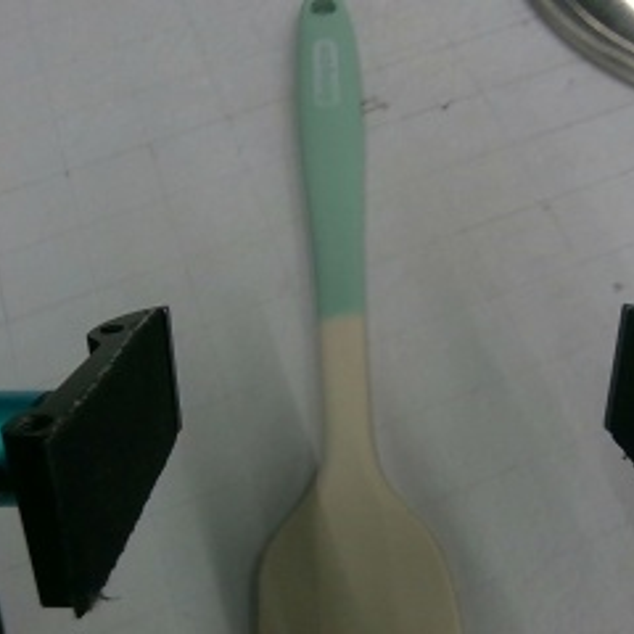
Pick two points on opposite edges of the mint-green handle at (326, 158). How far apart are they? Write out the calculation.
True size ≈ 1.7 cm
Opposite edges: (303, 160), (363, 156)
Size in pixels = √((363 - 303)² + (160 - 156)²) = 60 px
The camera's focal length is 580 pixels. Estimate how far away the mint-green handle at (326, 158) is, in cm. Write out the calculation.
Depth = focal length × true size / size in pixels = 580 × 1.7 / 60 = 16.4 cm
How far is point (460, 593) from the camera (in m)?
0.12
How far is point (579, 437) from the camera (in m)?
0.13
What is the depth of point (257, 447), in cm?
13.5
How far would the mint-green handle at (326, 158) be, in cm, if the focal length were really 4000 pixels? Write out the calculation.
Depth = focal length × true size / size in pixels = 4000 × 1.7 / 60 = 113.3 cm
